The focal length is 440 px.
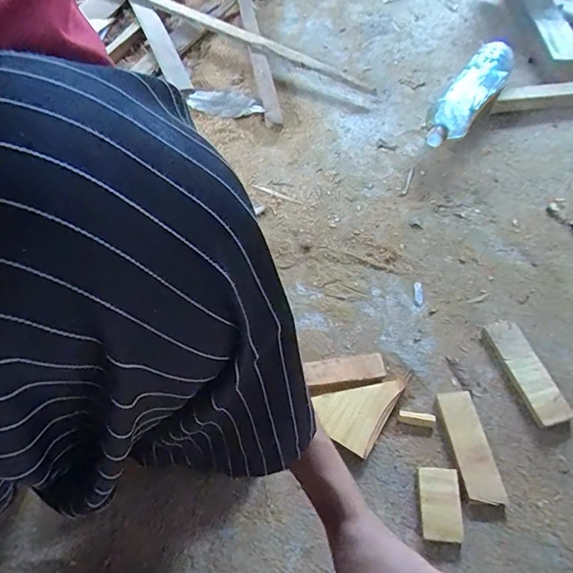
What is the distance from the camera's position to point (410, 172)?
0.781 meters

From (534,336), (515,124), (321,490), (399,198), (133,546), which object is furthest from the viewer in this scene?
(515,124)

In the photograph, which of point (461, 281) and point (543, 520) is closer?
point (543, 520)

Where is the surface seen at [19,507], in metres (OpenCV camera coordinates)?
(-0.293, 0.243, 0.483)

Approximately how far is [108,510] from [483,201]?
2.311 feet

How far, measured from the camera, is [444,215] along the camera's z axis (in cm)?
72.6

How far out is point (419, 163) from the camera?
0.796 m

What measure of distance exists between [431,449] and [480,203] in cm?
43.0

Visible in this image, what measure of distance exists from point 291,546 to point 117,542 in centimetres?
18.4

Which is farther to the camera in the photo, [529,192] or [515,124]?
[515,124]

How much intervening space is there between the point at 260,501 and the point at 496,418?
29.7cm

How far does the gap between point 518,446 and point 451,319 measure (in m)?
0.175

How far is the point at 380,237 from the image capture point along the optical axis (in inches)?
27.36

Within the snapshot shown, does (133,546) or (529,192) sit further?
(529,192)

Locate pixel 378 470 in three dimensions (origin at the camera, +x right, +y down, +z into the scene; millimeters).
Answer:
(105, 210, 501)

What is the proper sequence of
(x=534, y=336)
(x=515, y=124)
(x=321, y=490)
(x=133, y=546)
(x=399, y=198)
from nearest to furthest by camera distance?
(x=321, y=490)
(x=133, y=546)
(x=534, y=336)
(x=399, y=198)
(x=515, y=124)

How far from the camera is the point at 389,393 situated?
1.758ft

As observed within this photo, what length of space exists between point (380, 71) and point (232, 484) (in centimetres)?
95.7

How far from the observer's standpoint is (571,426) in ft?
1.704

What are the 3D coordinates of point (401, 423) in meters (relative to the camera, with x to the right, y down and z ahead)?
(0.137, 0.164, 0.526)

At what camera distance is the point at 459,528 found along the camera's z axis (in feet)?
1.497

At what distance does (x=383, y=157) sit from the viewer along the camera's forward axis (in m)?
0.814

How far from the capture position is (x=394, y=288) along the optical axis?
2.094ft
